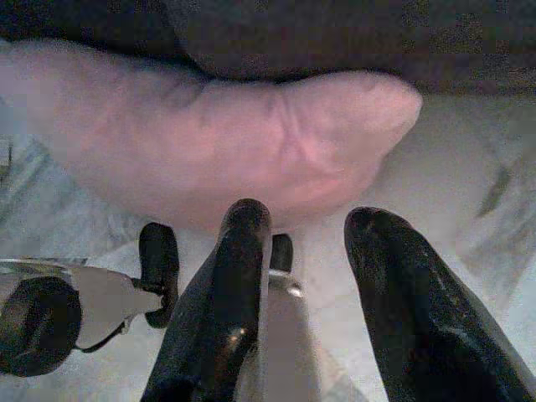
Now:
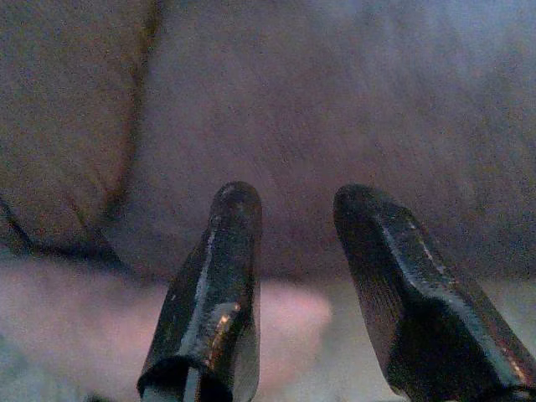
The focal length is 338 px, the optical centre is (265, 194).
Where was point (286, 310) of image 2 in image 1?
[365, 88]
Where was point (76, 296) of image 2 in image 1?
[105, 91]
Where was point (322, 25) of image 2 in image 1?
out of view
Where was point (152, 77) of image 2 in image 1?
out of view
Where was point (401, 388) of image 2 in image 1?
on the gripper
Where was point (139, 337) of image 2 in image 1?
[187, 134]
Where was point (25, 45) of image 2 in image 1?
out of view
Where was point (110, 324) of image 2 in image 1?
[151, 122]
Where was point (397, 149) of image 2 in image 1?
out of view
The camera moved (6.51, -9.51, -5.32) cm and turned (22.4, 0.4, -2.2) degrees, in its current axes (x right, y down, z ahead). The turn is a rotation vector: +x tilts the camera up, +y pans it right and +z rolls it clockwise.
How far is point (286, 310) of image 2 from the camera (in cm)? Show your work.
Same point in image 1: (365, 88)
Lens distortion: small
Without the rotation = (365, 88) rotated by (-22.4, -0.4, 2.2) degrees = (360, 227)
Parallax in y = 227 − 310 = -83 px
Pixels from centre = 227 − 194 = 33 px
Depth = (focal length × move down − pixels from centre × move ahead) / parallax = (338 × (-9.51) − 33 × (-5.32)) / (-83) = (-3214.38 − (-175.56)) / (-83) = -3038.82 / (-83) = 36.6 cm
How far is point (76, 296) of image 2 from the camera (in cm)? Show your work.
Same point in image 1: (105, 91)
Lens distortion: small
Without the rotation = (105, 91) rotated by (-22.4, -0.4, 2.2) degrees = (110, 220)
Parallax in y = 220 − 296 = -76 px
Pixels from centre = 220 − 194 = 26 px
Depth = (focal length × move down − pixels from centre × move ahead) / parallax = (338 × (-9.51) − 26 × (-5.32)) / (-76) = (-3214.38 − (-138.32)) / (-76) = -3076.06 / (-76) = 40.5 cm
